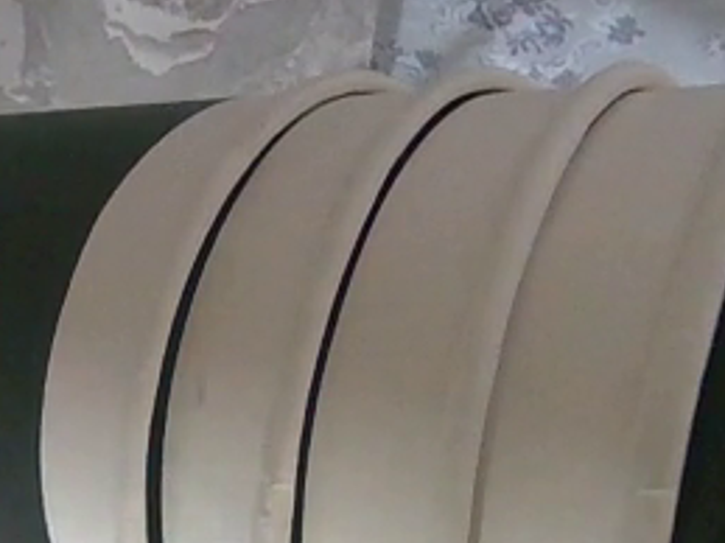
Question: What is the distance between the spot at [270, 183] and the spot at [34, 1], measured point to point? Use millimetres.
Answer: approx. 151 millimetres

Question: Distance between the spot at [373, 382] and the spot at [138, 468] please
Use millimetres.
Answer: approx. 27 millimetres

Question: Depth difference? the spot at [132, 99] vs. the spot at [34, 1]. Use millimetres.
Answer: approx. 51 millimetres

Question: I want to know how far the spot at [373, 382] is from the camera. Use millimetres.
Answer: approx. 97 millimetres

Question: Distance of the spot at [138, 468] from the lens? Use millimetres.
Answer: approx. 106 millimetres

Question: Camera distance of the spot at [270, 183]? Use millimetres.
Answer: approx. 112 millimetres

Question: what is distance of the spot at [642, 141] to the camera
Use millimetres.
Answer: approx. 101 millimetres

